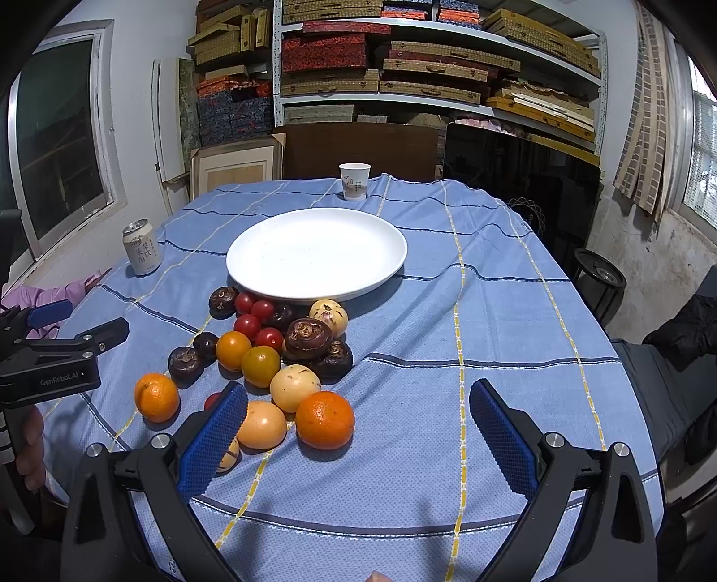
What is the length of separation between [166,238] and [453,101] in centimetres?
142.9

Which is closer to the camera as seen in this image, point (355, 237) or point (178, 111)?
point (355, 237)

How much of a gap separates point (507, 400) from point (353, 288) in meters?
0.196

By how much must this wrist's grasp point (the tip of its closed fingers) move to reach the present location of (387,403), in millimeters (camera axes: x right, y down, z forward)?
(23, 50, 102)

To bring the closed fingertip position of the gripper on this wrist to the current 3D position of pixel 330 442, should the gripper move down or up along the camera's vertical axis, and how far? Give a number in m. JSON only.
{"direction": "down", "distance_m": 0.062}

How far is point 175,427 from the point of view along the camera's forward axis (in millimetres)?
193

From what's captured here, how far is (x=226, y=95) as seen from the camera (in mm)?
1191

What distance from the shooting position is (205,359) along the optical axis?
24.8cm

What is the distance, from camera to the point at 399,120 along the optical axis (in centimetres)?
126.4

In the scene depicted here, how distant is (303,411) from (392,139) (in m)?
1.437

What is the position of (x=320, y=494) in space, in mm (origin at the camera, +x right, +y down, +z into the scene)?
(-29, 136, 164)

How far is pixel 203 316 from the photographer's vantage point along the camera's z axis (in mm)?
310

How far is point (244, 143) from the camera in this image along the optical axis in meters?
1.281

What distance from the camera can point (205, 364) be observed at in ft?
0.818

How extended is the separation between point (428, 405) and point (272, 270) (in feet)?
0.893

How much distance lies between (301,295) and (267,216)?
0.350 meters

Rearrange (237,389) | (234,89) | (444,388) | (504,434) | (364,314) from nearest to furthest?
1. (504,434)
2. (237,389)
3. (444,388)
4. (364,314)
5. (234,89)

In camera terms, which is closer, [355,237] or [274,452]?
[274,452]

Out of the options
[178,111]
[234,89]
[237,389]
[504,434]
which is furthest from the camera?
[234,89]

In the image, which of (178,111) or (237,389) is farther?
(178,111)

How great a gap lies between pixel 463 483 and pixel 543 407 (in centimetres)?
11.6

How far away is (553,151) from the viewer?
1.029m

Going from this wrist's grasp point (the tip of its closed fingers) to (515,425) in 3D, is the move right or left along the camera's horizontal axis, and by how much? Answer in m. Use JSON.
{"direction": "right", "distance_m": 0.049}

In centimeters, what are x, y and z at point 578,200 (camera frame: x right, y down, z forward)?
(128.1, -61.7, 115.3)

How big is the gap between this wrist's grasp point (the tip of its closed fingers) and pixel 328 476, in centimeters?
10.6

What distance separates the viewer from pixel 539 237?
132.7cm

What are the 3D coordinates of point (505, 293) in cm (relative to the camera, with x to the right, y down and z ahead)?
(20.3, -1.6, 34.9)
